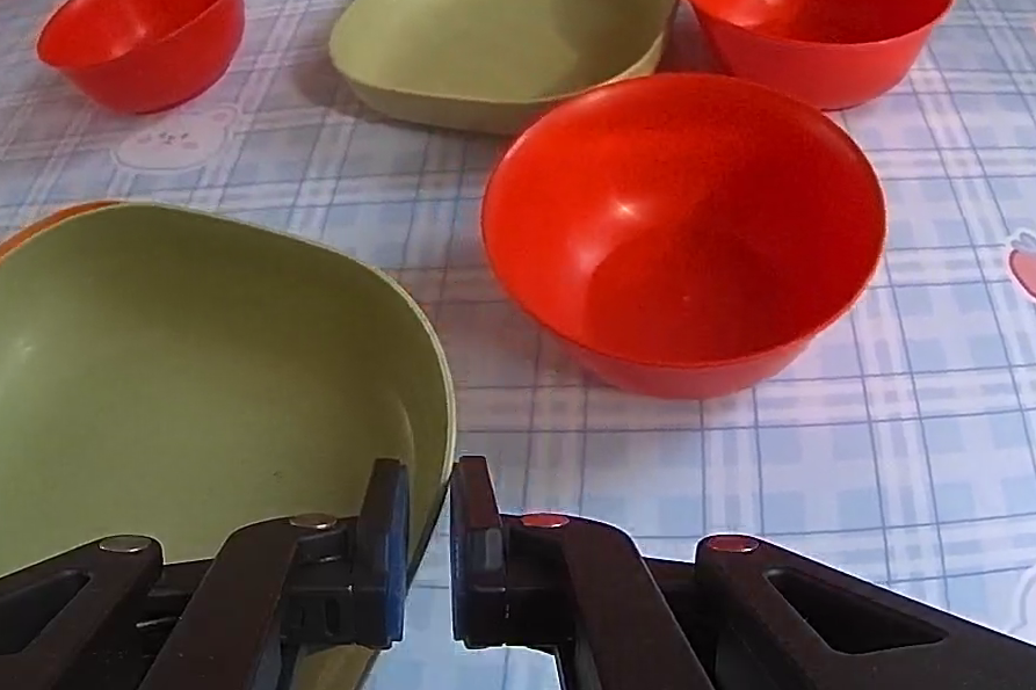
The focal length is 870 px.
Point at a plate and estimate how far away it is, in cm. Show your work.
Location: (483, 24)
Endpoints: (334, 27), (666, 27)
Apparent size = 666 - 334 = 332 px
True size: about 14.7 cm
Depth = focal length * true size / apparent size = 870 * 14.7 / 332 = 38.5 cm
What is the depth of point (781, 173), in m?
0.267
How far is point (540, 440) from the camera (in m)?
0.258
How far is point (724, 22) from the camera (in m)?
0.294
